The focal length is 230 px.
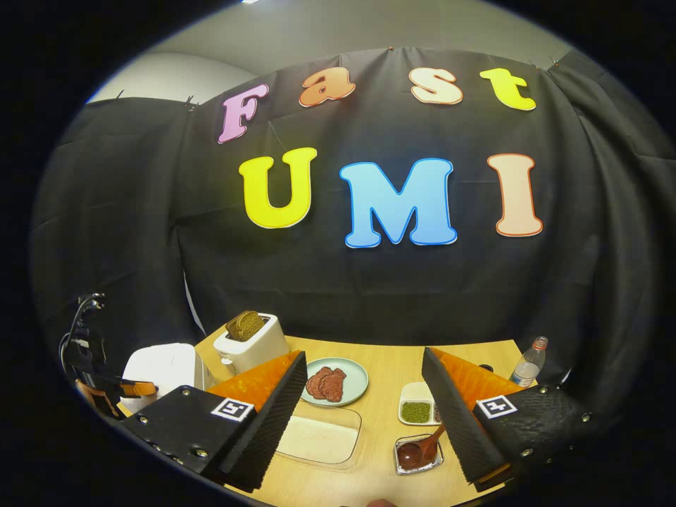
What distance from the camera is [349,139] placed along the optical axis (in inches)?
26.95

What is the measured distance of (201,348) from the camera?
2.417ft

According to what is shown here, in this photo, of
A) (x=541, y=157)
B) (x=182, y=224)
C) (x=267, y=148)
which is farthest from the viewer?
(x=182, y=224)

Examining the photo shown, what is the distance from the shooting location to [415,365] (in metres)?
0.565

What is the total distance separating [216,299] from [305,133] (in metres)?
0.905

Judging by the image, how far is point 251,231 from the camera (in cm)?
82.5

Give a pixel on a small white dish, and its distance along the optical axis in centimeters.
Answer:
(415, 410), 38.4 centimeters

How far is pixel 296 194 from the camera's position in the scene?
0.768 m

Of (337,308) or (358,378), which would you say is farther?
(337,308)

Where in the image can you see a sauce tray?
(417, 455)

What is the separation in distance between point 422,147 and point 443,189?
0.569ft

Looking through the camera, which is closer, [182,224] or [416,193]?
[416,193]

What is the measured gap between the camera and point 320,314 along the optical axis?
0.828 m

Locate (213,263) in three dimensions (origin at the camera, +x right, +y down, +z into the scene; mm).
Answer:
(-560, 49, 906)

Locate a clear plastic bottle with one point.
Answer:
(528, 364)

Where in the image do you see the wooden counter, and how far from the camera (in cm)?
(382, 366), 59.0 cm

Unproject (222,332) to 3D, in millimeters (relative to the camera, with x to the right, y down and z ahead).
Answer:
(-523, 388, 860)

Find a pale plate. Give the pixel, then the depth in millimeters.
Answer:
(355, 377), 547 millimeters

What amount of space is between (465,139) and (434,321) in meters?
0.709

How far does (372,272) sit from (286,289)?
0.343 metres

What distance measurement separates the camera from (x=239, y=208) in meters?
0.809

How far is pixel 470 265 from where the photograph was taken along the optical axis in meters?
0.622
